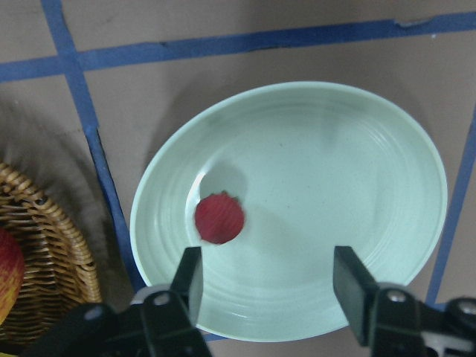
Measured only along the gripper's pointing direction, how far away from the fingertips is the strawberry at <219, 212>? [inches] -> 2.5 in
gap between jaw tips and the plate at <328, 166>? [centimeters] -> 8.4 cm
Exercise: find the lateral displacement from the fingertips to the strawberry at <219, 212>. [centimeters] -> 2.9 cm left
